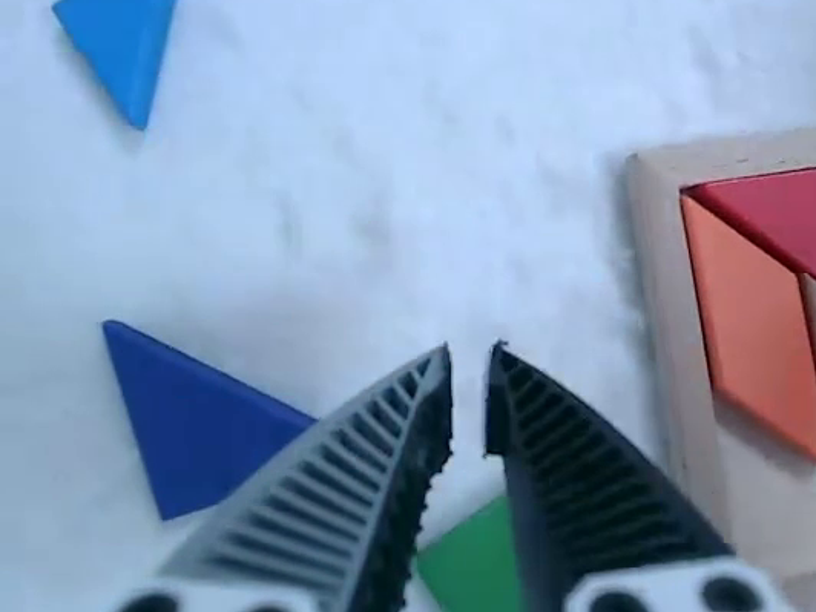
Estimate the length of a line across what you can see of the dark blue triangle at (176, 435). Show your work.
True span ≈ 3.0 cm
Endpoints: (150, 489), (211, 367)
Apparent span = √((211 − 150)² + (489 − 367)²) = 136 px
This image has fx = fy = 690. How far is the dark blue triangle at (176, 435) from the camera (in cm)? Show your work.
Distance from the camera = focal length × true span ÷ apparent span = 690 × 3.0 ÷ 136 = 15.2 cm
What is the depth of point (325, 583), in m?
0.077
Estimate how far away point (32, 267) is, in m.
0.163
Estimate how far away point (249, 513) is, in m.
0.086
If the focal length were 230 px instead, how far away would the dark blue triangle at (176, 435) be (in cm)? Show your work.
Distance from the camera = focal length × true span ÷ apparent span = 230 × 3.0 ÷ 136 = 5.1 cm
